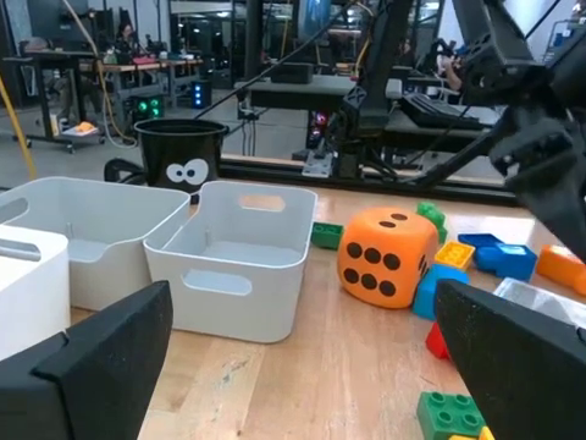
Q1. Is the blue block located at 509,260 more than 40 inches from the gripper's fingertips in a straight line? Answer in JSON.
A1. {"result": false}

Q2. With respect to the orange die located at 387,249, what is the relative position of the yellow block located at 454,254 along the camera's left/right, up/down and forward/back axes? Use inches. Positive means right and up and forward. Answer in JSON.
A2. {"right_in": 3.8, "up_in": -0.4, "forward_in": 2.6}

